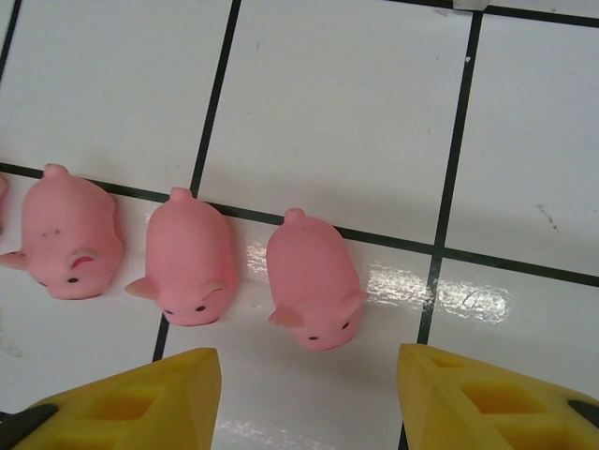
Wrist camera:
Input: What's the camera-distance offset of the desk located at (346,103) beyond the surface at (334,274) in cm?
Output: 2.9 centimeters
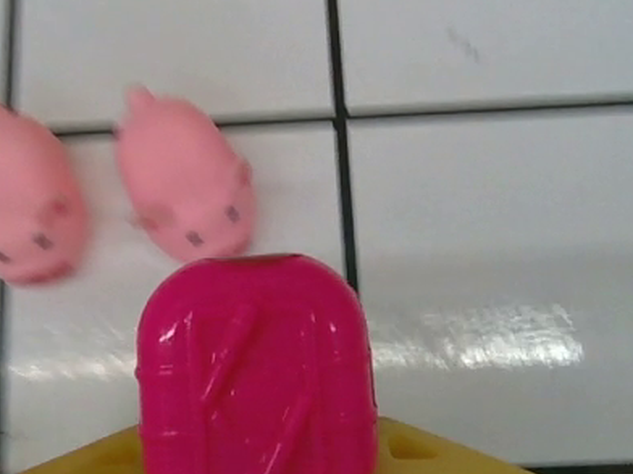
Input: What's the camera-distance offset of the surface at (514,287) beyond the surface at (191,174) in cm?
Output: 2.5 centimeters
